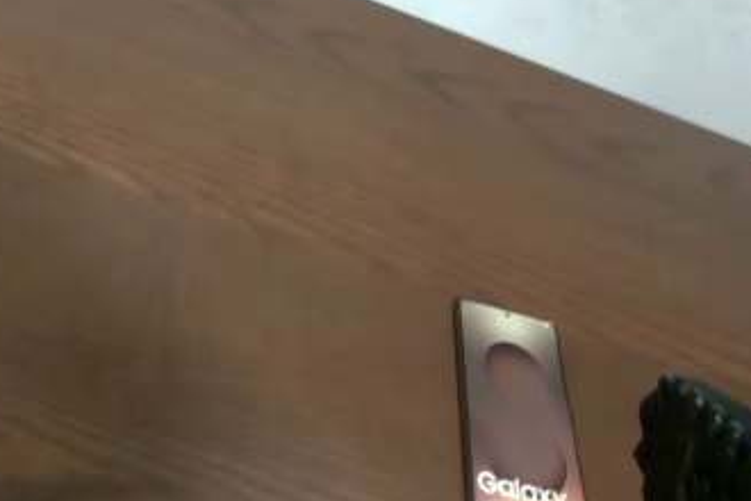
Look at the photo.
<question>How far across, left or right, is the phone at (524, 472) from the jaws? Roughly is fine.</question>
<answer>Something like 14 cm right.</answer>
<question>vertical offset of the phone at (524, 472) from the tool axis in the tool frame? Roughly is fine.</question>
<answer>Shift 29 cm down.</answer>
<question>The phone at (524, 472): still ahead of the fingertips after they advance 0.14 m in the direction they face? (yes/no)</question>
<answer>yes</answer>
